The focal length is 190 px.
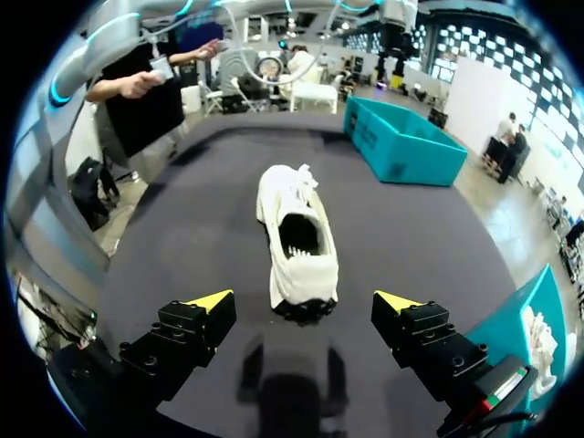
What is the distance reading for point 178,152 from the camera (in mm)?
527

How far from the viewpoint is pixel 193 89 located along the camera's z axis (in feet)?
9.587

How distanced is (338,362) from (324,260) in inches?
5.91

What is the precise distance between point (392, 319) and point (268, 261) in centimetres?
24.5

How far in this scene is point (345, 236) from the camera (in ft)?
1.113

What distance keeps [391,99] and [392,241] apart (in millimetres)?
5812

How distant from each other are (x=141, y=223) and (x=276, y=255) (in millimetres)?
358

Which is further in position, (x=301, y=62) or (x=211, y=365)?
(x=301, y=62)

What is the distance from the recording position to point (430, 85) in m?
4.176

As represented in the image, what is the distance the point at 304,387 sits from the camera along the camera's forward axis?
175 millimetres

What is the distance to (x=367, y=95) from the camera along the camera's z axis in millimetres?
4162

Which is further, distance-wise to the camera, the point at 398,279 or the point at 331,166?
the point at 331,166

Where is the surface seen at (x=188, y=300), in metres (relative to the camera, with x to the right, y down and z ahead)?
(-0.176, 0.115, 0.236)

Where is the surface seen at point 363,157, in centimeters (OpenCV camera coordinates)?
(18.0, -20.4, 54.2)

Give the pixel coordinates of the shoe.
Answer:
(297, 240)

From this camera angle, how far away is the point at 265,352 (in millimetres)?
204

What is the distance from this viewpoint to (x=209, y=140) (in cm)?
57.7

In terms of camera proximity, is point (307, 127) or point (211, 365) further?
point (307, 127)
